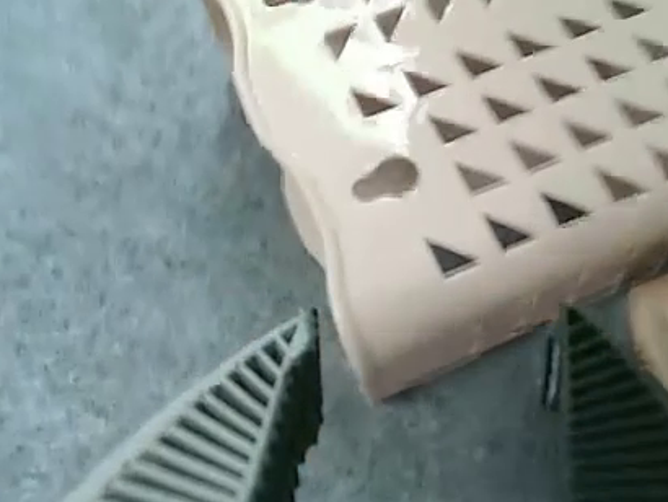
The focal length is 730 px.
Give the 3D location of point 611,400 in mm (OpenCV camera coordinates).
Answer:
(38, 21, 100)

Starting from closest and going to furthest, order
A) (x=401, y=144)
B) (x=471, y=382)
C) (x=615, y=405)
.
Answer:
(x=615, y=405)
(x=401, y=144)
(x=471, y=382)

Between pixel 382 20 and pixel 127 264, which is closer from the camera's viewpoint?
pixel 382 20

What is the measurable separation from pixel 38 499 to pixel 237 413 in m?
0.16

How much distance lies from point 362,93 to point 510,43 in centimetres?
4.1

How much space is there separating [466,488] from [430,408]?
0.03 m

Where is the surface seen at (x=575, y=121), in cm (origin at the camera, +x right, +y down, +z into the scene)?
(6.0, -3.2, 17.7)

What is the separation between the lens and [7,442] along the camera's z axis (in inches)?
9.57

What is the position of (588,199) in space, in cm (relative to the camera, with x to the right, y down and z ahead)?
(6.1, -1.2, 17.0)

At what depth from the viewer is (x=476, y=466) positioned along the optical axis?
0.22m

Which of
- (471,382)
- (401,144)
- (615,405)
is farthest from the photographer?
(471,382)

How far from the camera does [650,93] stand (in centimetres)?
17.7

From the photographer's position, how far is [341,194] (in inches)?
6.94

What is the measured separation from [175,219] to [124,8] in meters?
0.10

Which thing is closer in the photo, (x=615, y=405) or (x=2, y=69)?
(x=615, y=405)

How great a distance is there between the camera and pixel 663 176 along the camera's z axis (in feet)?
0.56

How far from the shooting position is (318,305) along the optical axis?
245mm

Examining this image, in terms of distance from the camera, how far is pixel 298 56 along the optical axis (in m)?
0.19

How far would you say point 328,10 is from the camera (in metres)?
0.20

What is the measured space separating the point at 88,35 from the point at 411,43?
0.516 ft

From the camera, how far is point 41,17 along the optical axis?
0.978ft

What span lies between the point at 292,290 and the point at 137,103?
0.313ft

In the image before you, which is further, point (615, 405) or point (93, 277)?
point (93, 277)
